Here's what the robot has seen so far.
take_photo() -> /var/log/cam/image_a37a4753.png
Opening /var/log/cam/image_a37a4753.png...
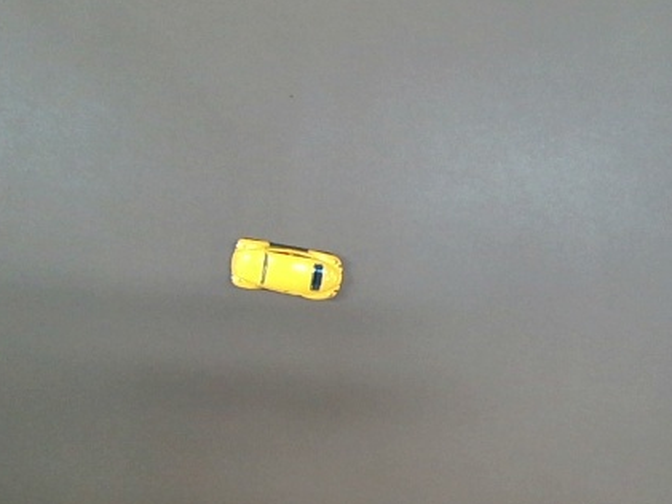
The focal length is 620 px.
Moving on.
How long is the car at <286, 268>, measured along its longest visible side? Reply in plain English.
The object referred to as the car at <286, 268> is roughly 10.5 centimeters long.
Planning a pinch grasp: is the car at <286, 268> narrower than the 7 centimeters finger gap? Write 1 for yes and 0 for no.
1
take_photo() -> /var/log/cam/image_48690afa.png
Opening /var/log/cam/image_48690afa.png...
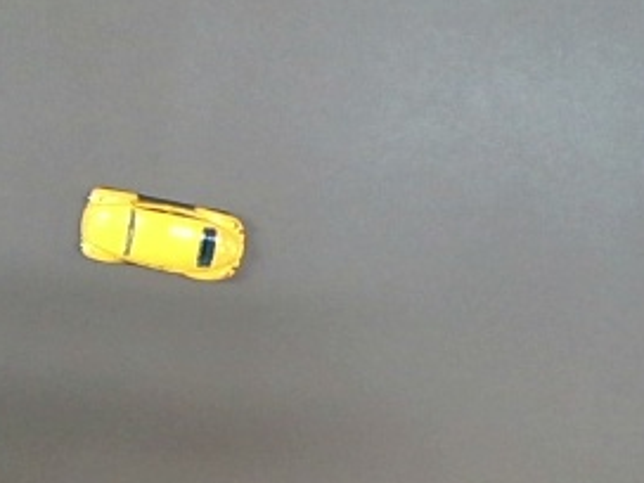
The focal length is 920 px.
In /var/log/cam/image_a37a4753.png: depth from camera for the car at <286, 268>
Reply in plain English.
From where the picture was taken, the car at <286, 268> is about 57.1 centimeters away.
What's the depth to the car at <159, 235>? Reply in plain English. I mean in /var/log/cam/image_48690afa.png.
Relative to the camera, the car at <159, 235> sits at a depth of 57.5 centimeters.
